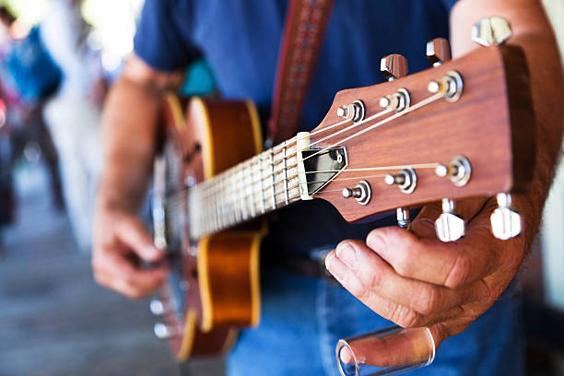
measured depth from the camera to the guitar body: 104 cm
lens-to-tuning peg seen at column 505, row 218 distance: 56 cm
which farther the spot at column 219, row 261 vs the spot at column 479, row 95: the spot at column 219, row 261
